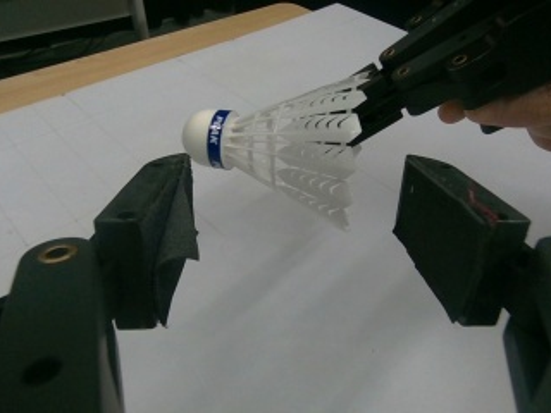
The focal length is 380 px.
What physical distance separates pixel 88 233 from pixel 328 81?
10.66 inches

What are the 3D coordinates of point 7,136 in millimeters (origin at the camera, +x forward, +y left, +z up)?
(290, 208, 54)

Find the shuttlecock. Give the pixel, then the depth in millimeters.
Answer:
(291, 143), 140 millimeters

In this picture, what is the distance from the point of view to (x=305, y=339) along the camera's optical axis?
19.2 centimetres

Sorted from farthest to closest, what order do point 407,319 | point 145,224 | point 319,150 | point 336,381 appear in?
point 407,319 → point 336,381 → point 319,150 → point 145,224

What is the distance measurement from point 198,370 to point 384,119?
0.14m

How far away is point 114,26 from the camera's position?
1566 mm

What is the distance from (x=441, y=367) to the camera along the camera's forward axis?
0.613 feet

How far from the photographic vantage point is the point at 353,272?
0.22 meters

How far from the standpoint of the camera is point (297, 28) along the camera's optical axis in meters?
0.47

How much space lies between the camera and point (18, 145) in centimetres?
28.3

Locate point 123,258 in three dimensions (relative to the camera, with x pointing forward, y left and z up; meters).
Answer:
(0.076, 0.031, -0.011)

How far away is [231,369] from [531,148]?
0.31 metres

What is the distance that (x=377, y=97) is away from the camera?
15.7 centimetres

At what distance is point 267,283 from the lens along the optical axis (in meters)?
0.21

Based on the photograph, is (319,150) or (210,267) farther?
(210,267)

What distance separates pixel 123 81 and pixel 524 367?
378 millimetres

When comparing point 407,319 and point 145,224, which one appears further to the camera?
point 407,319
